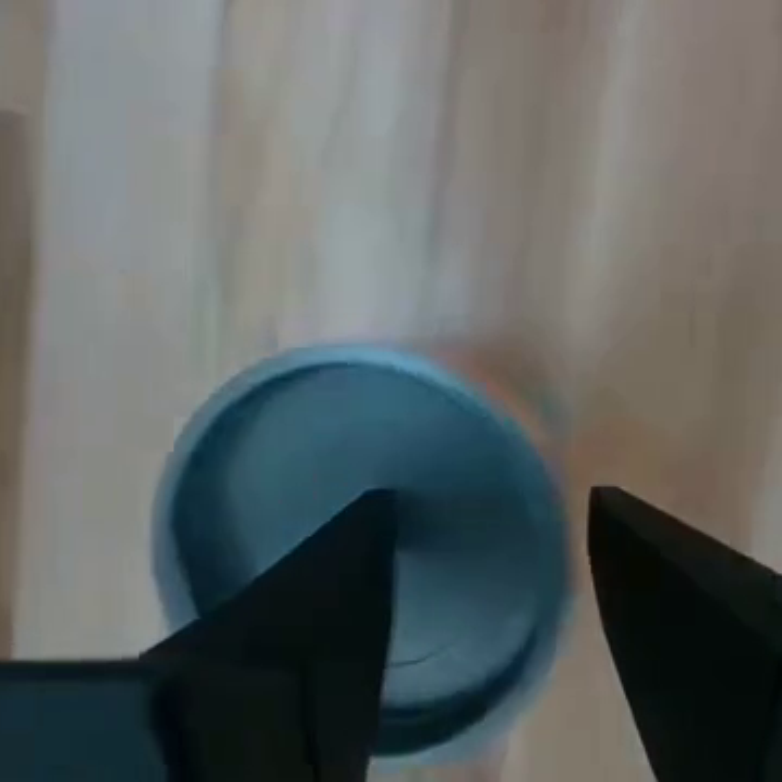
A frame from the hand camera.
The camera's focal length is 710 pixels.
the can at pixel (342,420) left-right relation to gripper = Left
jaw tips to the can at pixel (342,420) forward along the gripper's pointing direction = 0.8 centimeters
